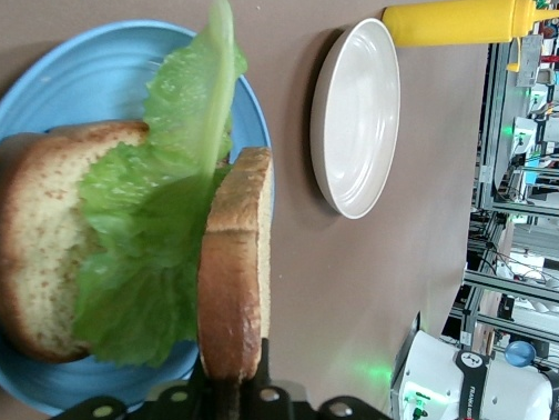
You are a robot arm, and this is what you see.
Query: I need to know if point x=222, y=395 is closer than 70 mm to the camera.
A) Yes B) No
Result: B) No
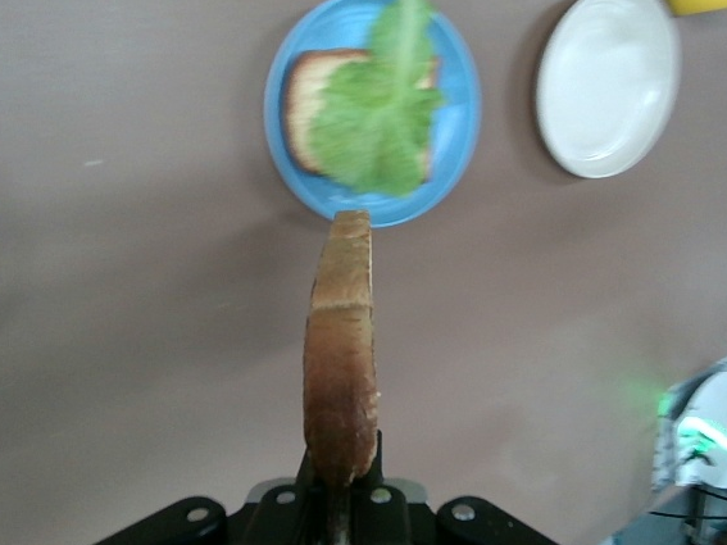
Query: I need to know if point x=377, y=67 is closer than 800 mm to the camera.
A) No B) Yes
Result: B) Yes
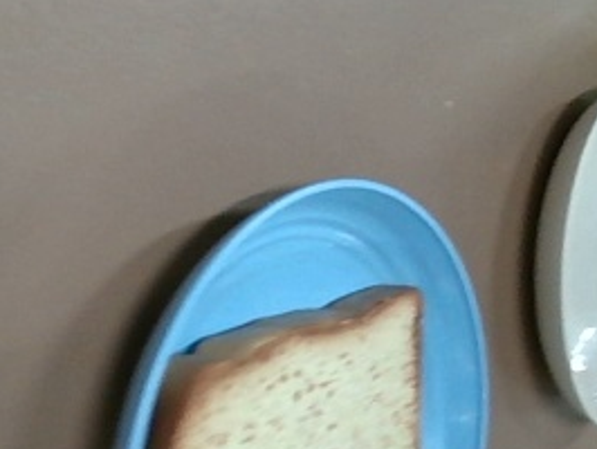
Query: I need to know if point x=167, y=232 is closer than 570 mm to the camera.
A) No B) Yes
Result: B) Yes
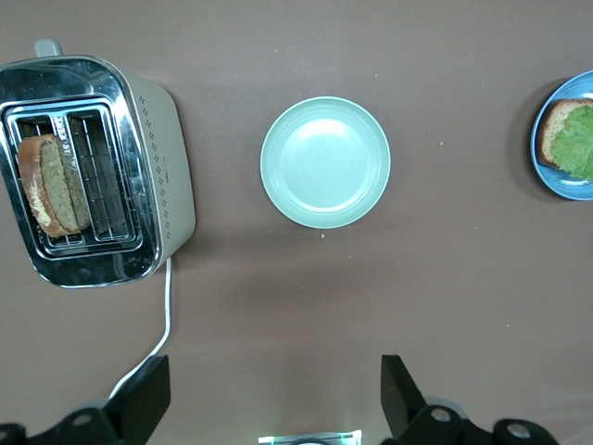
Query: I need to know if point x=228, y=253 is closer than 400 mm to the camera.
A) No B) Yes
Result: A) No
